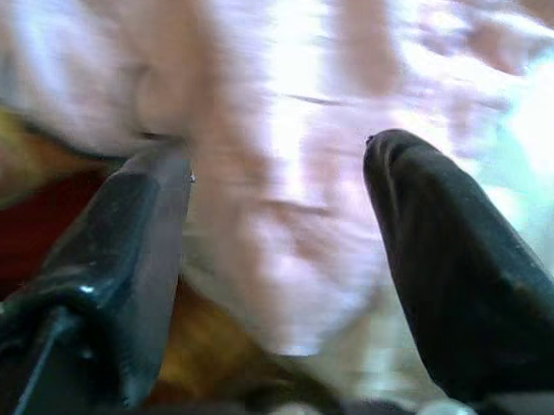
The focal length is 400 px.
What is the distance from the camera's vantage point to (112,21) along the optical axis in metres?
0.209

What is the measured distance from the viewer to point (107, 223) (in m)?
0.061

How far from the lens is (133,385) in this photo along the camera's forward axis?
0.063 metres

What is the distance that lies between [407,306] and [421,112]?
126mm

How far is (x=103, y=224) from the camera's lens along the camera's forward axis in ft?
0.199

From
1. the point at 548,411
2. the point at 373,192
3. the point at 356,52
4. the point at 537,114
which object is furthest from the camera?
the point at 537,114

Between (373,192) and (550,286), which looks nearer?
(550,286)

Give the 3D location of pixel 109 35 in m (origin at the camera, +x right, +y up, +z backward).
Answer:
(-0.092, 0.094, -0.212)

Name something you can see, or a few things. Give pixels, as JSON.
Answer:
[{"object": "pink blanket", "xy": [285, 89]}]

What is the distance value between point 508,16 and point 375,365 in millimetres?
193

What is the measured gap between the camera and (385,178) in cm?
8.7

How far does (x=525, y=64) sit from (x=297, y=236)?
15.3cm

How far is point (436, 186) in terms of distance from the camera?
69 millimetres

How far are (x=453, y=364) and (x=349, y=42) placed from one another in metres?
0.146

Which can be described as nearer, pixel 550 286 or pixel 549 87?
pixel 550 286

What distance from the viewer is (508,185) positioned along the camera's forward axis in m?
0.201

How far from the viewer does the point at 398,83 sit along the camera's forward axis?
0.179 m

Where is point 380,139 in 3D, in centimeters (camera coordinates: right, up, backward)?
(2.5, 1.7, -9.5)
